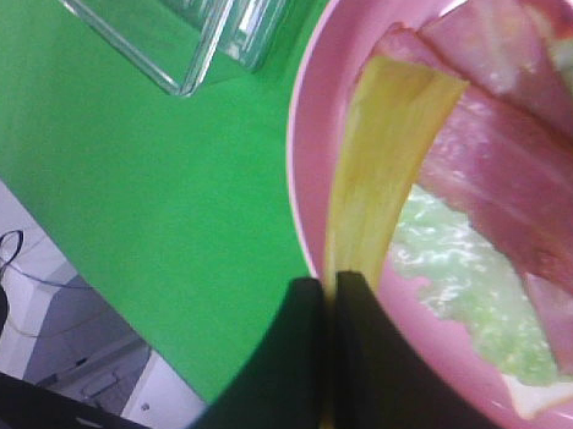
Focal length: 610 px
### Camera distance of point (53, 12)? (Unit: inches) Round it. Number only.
15

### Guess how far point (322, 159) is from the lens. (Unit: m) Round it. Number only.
0.25

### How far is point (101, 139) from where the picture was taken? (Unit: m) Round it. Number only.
0.38

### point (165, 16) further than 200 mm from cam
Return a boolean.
True

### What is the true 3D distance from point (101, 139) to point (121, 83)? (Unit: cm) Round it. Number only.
4

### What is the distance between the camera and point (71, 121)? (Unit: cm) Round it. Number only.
39

